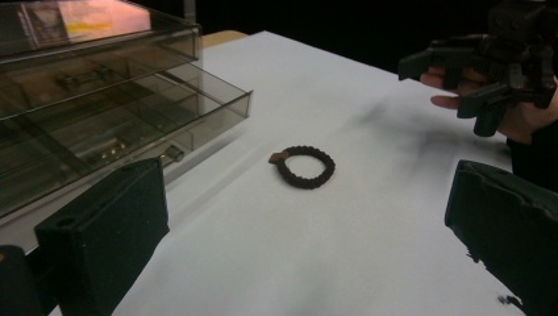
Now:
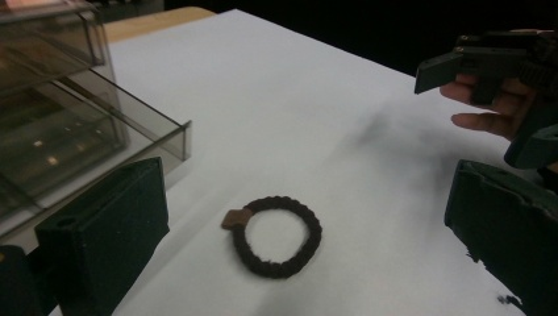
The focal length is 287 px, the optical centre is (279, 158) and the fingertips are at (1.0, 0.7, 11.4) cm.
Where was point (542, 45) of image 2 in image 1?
[483, 44]
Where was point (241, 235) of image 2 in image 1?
[282, 164]
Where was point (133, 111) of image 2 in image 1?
[211, 86]
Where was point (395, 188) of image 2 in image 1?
[389, 149]
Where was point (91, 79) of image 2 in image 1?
[187, 69]
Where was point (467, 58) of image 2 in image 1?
[436, 55]
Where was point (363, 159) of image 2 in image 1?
[366, 131]
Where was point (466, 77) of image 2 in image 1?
[437, 69]
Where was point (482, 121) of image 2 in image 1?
[453, 102]
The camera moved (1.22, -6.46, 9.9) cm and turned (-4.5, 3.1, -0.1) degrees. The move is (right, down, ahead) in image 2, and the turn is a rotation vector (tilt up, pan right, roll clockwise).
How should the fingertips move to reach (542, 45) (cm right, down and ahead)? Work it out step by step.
Match in image 1: (483, 44)
Lens distortion: small
With the camera's turn undone = (483, 44) rotated by (4.5, -3.1, 0.1) degrees = (467, 22)
Shift in x = 467 - 542 = -75 px
Pixels from centre = 467 - 279 = 188 px
Depth = (focal length * move right - pixels from centre * move ahead) / shift = (287 * 1.22 - 188 * 9.9) / (-75) = (350.14 - 1861.2) / (-75) = -1511.06 / (-75) = 20.1 cm
Right of the camera ≈ 18.6 cm
Down from the camera ≈ -8.0 cm
Offset = (right, down, depth) - fingertips = (18.6, -8.0, 20.1) - (1.0, 0.7, 11.4) = (17.6, -8.7, 8.7) cm
Between the fingers? no
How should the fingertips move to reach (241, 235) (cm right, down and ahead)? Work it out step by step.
Match in image 1: (282, 164)
Lens distortion: small
With the camera's turn undone = (282, 164) rotated by (4.5, -3.1, 0.1) degrees = (266, 141)
Shift in y = 141 - 235 = -94 px
Pixels from centre = 141 - 158 = -17 px
Depth = (focal length * move down - pixels from centre * move ahead) / shift = (287 * (-6.46) - (-17) * 9.9) / (-94) = (-1854.02 - (-168.3)) / (-94) = -1685.72 / (-94) = 17.9 cm
Right of the camera = (x - centre x) * depth / focal length = (241 - 279) * 17.9 / 287 = -2.4 cm
Down from the camera = (y - centre y) * depth / focal length = (235 - 158) * 17.9 / 287 = 4.8 cm
Offset = (right, down, depth) - fingertips = (-2.4, 4.8, 17.9) - (1.0, 0.7, 11.4) = (-3.4, 4.1, 6.5) cm
Between the fingers? no
